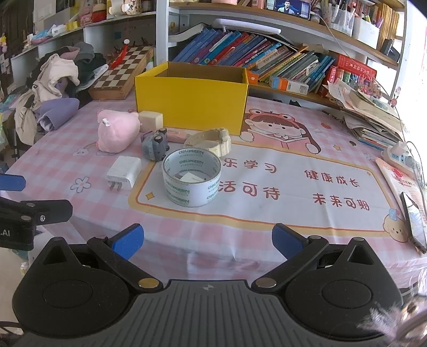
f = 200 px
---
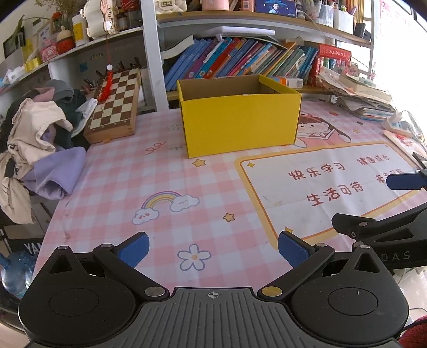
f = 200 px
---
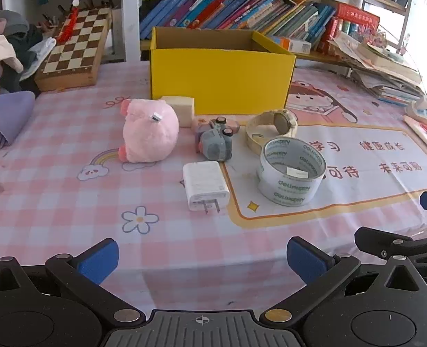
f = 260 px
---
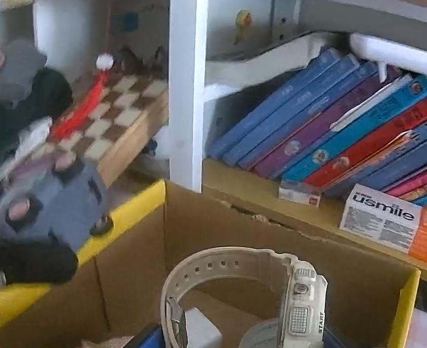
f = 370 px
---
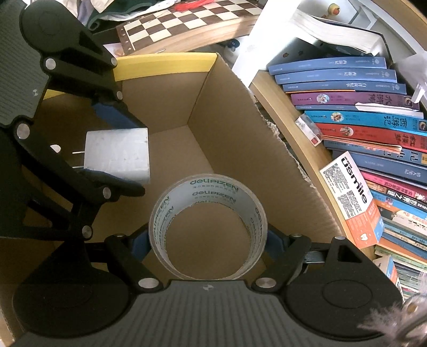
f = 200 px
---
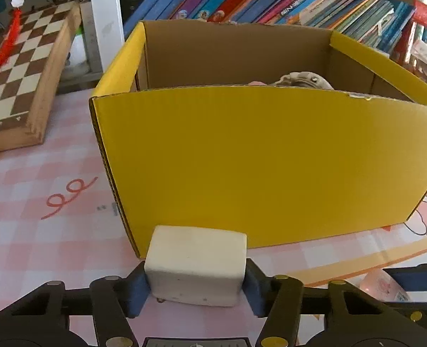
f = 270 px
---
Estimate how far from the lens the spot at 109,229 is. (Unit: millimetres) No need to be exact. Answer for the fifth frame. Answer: 192
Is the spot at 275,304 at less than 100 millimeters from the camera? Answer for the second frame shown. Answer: Yes.
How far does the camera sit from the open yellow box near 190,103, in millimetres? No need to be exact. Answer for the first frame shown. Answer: 387
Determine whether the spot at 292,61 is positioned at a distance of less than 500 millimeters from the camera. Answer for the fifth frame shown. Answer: Yes.
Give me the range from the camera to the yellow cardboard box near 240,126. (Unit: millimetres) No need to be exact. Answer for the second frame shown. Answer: 360
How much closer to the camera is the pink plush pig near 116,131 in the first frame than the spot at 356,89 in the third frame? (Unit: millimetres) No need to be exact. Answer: 350
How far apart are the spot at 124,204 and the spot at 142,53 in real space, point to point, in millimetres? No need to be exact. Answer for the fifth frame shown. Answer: 233
